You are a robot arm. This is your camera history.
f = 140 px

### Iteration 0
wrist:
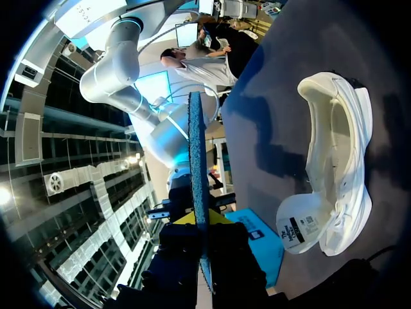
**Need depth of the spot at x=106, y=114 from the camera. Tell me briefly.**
Estimated at 4.32 meters.

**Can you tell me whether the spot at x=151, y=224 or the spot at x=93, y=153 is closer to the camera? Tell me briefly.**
Looks like the spot at x=93, y=153.


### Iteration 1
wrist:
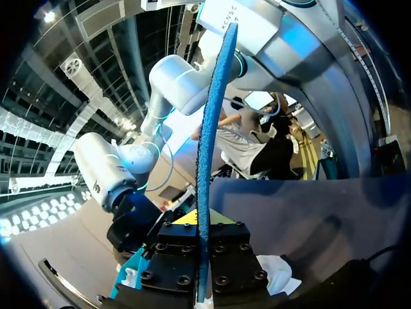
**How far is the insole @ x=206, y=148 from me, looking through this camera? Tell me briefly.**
Depth: 0.07 meters.

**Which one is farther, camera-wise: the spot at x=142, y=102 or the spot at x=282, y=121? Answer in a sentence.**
The spot at x=142, y=102 is further.

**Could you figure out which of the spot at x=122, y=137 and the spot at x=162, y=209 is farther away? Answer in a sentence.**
It's the spot at x=122, y=137.

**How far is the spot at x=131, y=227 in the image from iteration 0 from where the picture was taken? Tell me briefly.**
Close to 4.48 meters.


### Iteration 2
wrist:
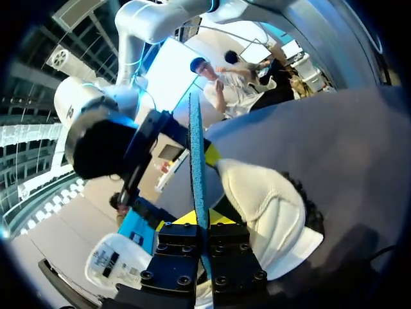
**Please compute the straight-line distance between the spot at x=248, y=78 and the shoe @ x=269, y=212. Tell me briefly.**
Roughly 1.96 meters in a straight line.

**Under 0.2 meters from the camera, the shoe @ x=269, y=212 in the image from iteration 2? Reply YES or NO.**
YES.

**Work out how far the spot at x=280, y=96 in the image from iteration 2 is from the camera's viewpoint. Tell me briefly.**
Somewhere near 0.89 meters.


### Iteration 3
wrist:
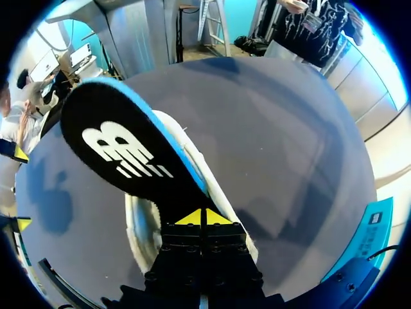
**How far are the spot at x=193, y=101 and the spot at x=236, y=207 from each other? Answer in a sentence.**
My estimate is 0.19 meters.

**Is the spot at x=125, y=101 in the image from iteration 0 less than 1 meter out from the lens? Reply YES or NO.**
YES.

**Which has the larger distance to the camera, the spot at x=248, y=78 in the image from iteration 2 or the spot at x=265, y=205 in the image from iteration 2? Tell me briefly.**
Farther: the spot at x=248, y=78 in the image from iteration 2

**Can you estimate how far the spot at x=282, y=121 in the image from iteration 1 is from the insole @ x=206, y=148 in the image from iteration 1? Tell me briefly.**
About 2.35 meters apart.

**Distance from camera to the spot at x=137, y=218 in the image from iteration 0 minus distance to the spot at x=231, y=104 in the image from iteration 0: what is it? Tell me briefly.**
Estimated 4.42 meters.

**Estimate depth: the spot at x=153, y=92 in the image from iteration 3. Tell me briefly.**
Close to 0.24 meters.

